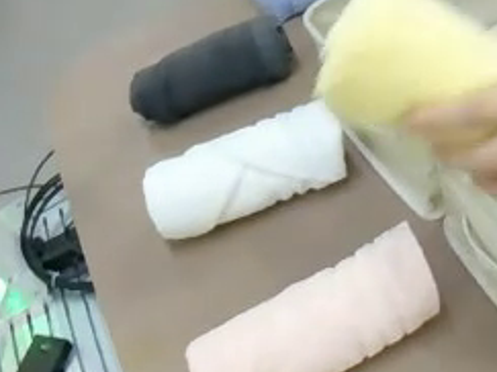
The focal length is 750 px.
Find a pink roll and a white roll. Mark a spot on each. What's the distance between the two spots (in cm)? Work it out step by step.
Pink roll: at (338, 317), depth ≈ 59.1 cm
White roll: at (230, 176), depth ≈ 73.3 cm
Difference in the image plane ≈ 16.1 cm
Depth difference = 73.3 − 59.1 = 14.2 cm
Straight-line distance = √(difference in the image plane² + depth difference²) = √(16.1² + 14.2²) = 21.5 cm
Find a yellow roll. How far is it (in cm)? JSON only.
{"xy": [420, 41], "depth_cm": 36.1}
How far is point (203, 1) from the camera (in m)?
1.096
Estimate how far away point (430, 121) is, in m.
0.371
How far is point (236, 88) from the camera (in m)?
0.899
